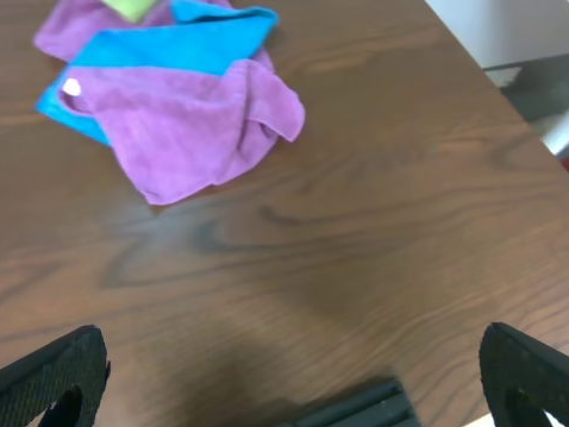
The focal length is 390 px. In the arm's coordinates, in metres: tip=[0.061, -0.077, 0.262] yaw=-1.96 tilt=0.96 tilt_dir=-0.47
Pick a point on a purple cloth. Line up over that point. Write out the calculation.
Purple cloth: at (193, 124)
Going straight down, the gripper lands at: (254, 411)
Error right in the image ~ -0.081 m
Error up in the image ~ 0.280 m
Image right, in the arm's axes = (cos(yaw), sin(yaw)) = (cos(-1.96), sin(-1.96)) = (-0.379, -0.925)
Image up, in the arm's axes = (-sin(yaw), cos(yaw)) = (0.925, -0.379)
Move = error right * image right + error up * image up = -0.081 * (-0.379, -0.925) + 0.280 * (0.925, -0.379) = (0.290, -0.031) m
Goal = tip + move = (0.061, -0.077) + (0.290, -0.031) = (0.351, -0.108) m
Length of the move = sqrt(0.290**2 + (-0.031)**2) = 0.292 m
Lined up already (within 0.02 m)? 0.292 >= 0.02, so no
